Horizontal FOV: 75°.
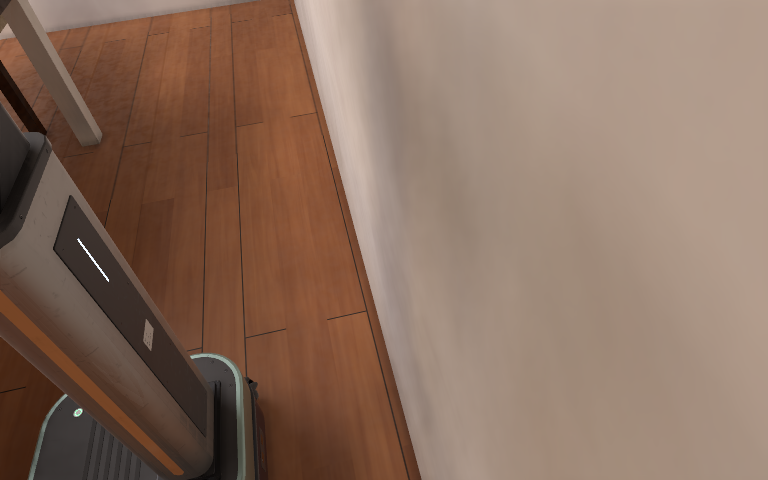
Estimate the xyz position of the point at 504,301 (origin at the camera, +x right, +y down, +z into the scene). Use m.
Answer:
(0.081, 0.041, 0.338)

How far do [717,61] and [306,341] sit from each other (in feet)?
4.918

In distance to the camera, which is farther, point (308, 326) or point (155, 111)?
point (155, 111)

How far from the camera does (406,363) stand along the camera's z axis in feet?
3.416

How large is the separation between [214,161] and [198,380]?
1.363 m

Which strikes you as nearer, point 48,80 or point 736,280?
point 736,280

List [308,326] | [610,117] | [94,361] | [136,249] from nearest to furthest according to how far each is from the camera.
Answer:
[610,117] → [94,361] → [308,326] → [136,249]

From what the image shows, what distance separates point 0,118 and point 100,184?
1736mm

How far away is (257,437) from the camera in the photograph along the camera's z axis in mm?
1218

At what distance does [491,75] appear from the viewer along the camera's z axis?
27.9 centimetres

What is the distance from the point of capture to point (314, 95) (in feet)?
8.313

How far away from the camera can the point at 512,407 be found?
369 millimetres

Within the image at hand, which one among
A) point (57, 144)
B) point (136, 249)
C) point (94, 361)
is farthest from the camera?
point (57, 144)

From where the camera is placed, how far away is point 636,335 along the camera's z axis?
192 mm

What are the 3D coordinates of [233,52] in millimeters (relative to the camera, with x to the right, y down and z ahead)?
(-870, -1084, 2913)

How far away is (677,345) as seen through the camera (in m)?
0.169

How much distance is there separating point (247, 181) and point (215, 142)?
35.3 centimetres

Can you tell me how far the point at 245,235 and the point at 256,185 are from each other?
0.937 feet

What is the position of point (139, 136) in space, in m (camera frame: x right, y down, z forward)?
(-1.153, -0.488, 2.378)

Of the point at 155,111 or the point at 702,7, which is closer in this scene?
the point at 702,7

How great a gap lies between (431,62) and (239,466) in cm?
96.6

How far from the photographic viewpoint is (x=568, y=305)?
0.244 m

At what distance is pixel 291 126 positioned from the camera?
2.357 meters
